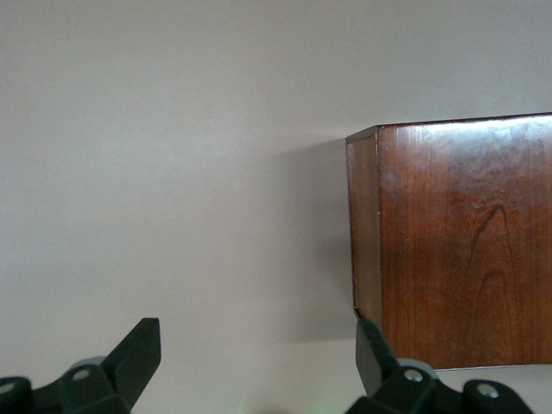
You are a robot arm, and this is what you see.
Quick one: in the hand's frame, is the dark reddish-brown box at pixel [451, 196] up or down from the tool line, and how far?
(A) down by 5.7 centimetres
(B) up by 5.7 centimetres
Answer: B
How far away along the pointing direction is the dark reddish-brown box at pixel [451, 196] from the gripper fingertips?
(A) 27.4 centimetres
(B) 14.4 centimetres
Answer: A
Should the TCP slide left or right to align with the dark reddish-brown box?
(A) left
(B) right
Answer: B
